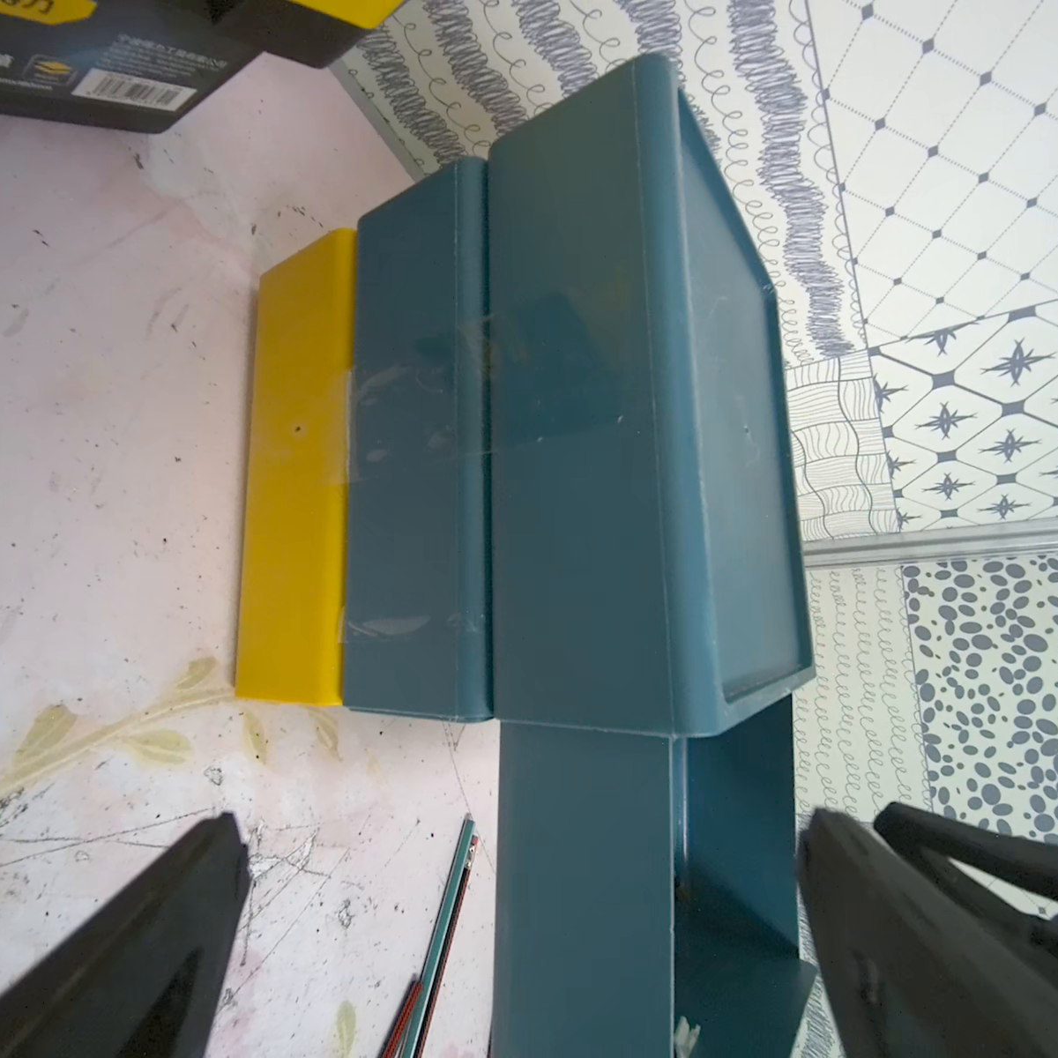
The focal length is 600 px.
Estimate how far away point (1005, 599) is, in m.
0.76
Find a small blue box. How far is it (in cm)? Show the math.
Position in the image: (414, 629)
Edges: (417, 184), (417, 716)
Size in pixels = 716 - 184 = 532 px
Actual size ≈ 19.7 cm
Depth = focal length × actual size / size in pixels = 600 × 19.7 / 532 = 22.2 cm
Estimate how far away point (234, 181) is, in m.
0.31
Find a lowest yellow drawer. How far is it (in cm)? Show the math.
Position in the image: (302, 339)
Edges: (287, 701), (302, 250)
Size in pixels = √((302 - 287)² + (701 - 250)²) = 451 px
Actual size ≈ 19.4 cm
Depth = focal length × actual size / size in pixels = 600 × 19.4 / 451 = 25.8 cm
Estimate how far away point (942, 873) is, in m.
0.22
